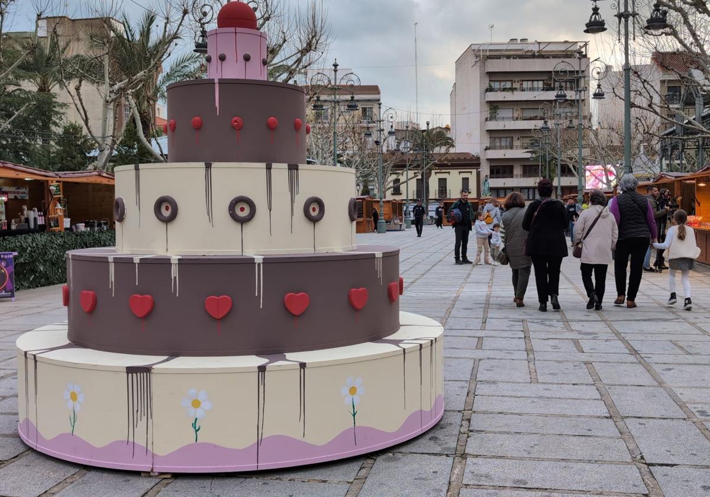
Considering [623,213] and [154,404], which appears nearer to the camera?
[154,404]

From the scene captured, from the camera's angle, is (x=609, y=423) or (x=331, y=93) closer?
(x=609, y=423)

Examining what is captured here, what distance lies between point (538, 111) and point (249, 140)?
259ft

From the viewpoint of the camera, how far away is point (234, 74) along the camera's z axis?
16.7ft

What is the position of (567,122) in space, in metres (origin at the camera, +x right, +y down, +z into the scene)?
(16.22, -9.63, 53.31)

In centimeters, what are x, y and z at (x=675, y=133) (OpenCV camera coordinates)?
(1478, -530, 3219)

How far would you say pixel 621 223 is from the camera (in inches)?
396

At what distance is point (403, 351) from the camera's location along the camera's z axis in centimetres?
437

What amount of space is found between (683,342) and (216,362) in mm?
5691

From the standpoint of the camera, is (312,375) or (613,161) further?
(613,161)

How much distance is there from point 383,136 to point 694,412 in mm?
60329

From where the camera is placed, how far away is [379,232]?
4247cm

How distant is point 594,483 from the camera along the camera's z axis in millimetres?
3721

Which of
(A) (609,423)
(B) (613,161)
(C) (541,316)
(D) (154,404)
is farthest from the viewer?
(B) (613,161)

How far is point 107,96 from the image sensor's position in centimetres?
2131

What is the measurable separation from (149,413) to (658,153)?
126 ft

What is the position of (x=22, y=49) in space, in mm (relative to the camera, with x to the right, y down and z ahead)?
(-12383, -7399, 26062)

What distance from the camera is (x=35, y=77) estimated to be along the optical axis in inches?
1267

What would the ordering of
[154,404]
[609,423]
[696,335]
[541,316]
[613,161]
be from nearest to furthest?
[154,404] < [609,423] < [696,335] < [541,316] < [613,161]

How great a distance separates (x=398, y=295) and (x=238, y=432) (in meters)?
1.63

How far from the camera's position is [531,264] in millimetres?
10281

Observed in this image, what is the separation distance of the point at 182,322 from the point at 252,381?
584mm

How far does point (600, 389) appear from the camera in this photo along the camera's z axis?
5.64m
